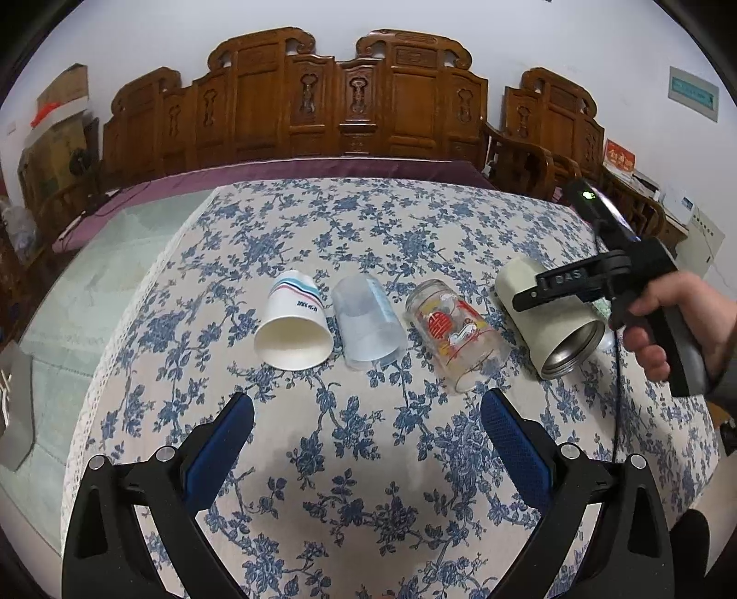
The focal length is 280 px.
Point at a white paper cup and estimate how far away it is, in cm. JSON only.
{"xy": [293, 335], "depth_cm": 24.3}
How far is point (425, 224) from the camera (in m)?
0.473
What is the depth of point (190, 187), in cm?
89.6
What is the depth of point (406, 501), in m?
0.186
